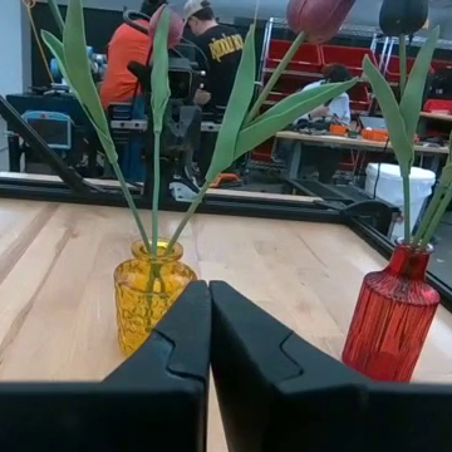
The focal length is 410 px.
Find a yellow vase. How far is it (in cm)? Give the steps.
Location: (152, 278)
Edge pixels: (117, 318), (179, 243)
Apparent span = √((179 - 117)² + (318 - 243)²) = 97 px
Actual span ≈ 8.3 cm
Distance = focal length · actual span / apparent span = 410 · 8.3 / 97 = 35.1 cm
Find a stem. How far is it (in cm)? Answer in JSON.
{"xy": [200, 193], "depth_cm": 31.5}
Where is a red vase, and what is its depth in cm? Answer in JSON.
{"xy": [398, 300], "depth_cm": 32.8}
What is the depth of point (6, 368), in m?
0.34
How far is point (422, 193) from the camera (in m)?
2.75
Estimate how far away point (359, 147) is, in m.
3.06
